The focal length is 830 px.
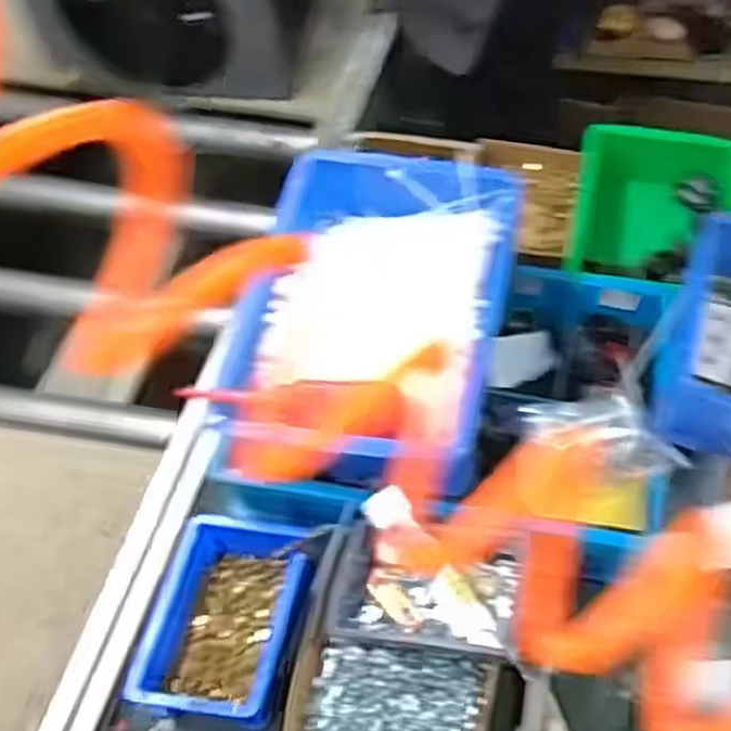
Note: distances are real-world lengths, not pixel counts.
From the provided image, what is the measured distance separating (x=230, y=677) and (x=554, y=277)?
45.0cm

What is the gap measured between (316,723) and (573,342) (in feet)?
1.331

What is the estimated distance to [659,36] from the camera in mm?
1813

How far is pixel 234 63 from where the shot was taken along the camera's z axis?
108.9 centimetres

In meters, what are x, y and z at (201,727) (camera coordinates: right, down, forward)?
(-0.121, 0.280, 0.676)

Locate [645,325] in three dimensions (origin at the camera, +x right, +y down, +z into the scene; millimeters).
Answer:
(271, -38, 768)

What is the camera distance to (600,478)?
0.654 meters

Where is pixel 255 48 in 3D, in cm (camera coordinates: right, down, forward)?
(-12.8, -39.3, 108.0)

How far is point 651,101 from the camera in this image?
1918 mm

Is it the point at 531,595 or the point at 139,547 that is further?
the point at 139,547

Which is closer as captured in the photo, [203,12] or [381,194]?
[381,194]

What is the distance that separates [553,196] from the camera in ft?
3.192

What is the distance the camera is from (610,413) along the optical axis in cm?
65.6

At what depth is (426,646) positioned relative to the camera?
64.7cm

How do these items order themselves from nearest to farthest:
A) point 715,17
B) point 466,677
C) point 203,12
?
1. point 466,677
2. point 203,12
3. point 715,17

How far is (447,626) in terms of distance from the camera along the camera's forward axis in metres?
0.647

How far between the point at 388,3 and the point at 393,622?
0.891m

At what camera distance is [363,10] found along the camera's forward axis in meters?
1.187

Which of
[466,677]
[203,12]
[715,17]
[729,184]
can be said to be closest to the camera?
[466,677]

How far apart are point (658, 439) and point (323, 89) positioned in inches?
29.62

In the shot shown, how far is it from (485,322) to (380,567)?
0.697ft

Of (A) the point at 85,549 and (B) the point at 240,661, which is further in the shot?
(A) the point at 85,549

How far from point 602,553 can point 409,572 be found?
0.505ft
